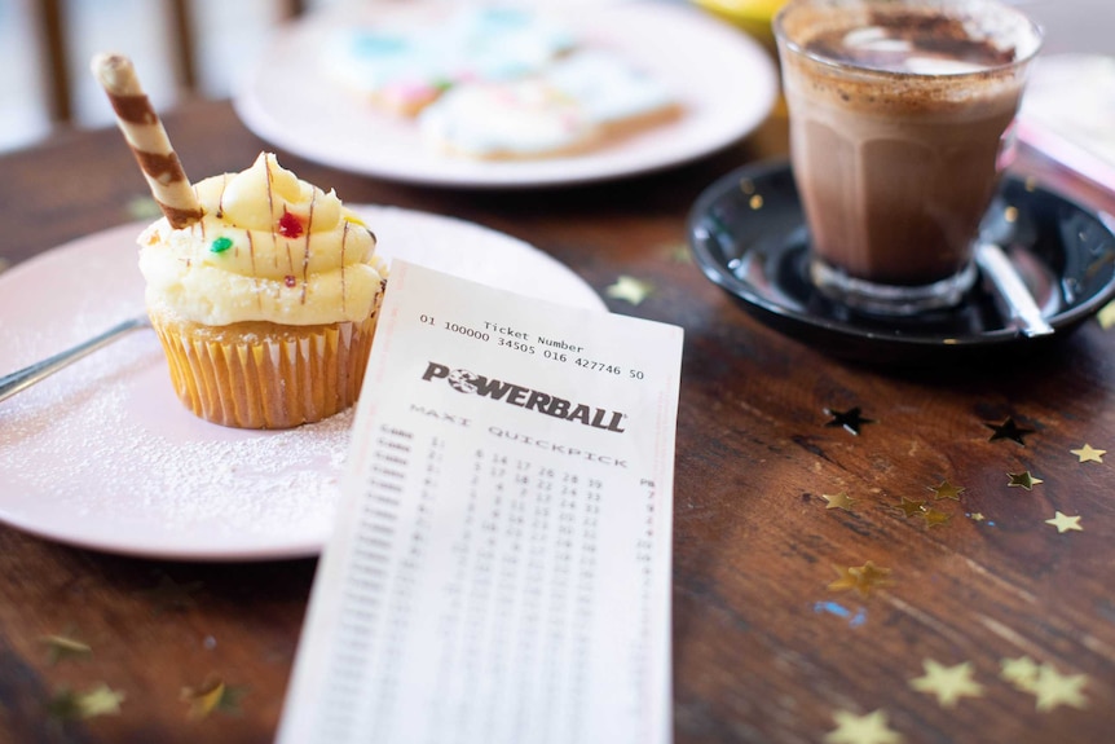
straight-line distance the cupcake paper liner near x=265, y=369 to the cupcake near x=263, y=298 (millimetres) = 24
grip width for the cupcake (millimetres) = 68
the white frosting swirl len (millimetres) = 68
the rolled wafer stick est. width (millimetres) = 10
range the rolled wafer stick near x=148, y=140 to the metal spoon near x=1012, y=289 (millimetres) = 293
